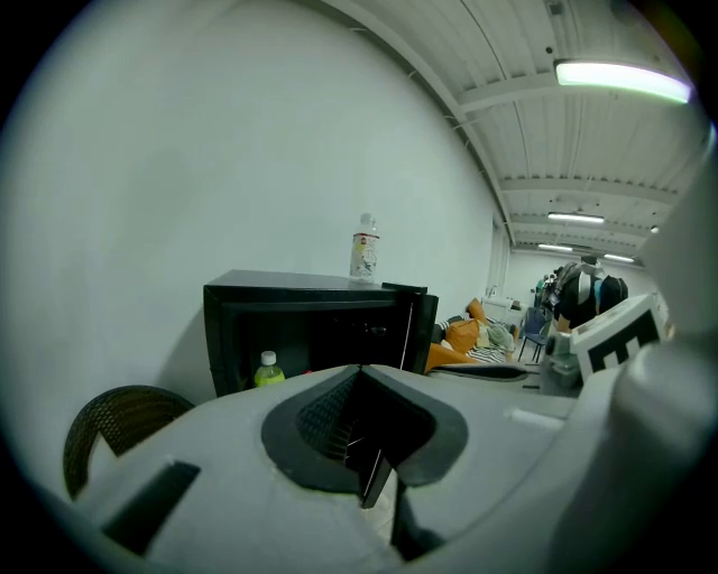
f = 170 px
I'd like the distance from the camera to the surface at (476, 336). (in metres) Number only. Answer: 1.439
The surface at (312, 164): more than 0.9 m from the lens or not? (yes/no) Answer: No.
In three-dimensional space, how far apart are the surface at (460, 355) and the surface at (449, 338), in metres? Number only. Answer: 0.246
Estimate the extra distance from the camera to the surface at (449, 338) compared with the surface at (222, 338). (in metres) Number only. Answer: 1.181
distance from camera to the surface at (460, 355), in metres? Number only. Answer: 1.124
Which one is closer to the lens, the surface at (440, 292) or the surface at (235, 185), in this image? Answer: surface at (235, 185)
